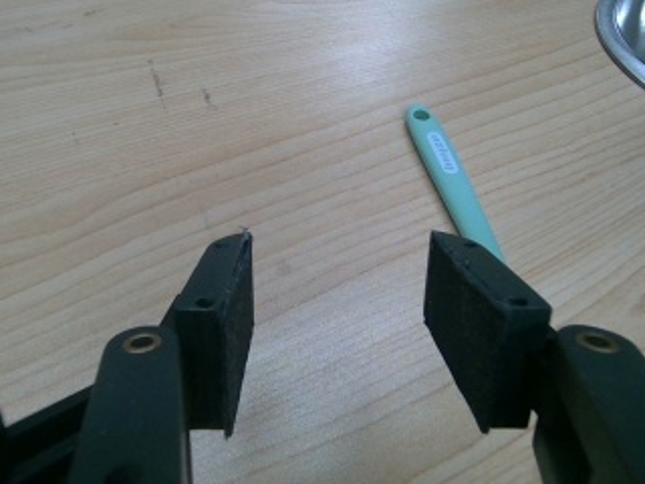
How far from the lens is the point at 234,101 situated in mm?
212

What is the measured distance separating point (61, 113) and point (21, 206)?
54 millimetres

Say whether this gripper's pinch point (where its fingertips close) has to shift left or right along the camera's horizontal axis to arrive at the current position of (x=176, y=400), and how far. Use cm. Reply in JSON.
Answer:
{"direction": "left", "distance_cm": 2.2}

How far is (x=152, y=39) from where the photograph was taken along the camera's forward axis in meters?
0.233

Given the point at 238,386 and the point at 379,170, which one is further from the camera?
the point at 379,170

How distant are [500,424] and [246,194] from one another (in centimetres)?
13.4

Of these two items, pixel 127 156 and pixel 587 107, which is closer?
pixel 127 156

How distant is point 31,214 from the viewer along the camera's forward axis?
0.564ft

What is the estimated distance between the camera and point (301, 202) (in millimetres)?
184

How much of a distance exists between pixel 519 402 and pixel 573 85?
21.5 centimetres

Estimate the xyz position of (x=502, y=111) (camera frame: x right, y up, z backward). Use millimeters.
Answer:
(88, 64, -221)

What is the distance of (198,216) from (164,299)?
38 millimetres

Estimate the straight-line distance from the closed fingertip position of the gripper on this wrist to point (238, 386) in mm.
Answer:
40

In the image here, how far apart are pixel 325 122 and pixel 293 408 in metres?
0.130

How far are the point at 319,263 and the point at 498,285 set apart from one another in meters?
0.096

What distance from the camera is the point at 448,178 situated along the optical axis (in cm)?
18.6

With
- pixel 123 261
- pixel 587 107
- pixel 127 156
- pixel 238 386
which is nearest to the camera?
pixel 238 386

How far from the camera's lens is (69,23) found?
0.777 ft

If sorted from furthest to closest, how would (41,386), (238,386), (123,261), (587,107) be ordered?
(587,107), (123,261), (41,386), (238,386)

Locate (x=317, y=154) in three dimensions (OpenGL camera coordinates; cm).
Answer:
(-0.3, 4.0, -19.8)

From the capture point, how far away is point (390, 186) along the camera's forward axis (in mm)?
191

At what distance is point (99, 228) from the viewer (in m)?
0.170

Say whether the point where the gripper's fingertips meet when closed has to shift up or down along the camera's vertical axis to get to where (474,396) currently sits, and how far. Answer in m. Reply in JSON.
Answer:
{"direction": "down", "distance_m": 0.021}

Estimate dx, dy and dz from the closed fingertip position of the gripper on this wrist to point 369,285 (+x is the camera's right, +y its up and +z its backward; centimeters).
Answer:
(1.5, -0.9, -5.3)

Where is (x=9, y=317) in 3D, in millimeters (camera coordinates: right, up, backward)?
(-113, -27, -149)

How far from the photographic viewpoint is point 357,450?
0.449 ft

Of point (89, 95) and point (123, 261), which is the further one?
point (89, 95)
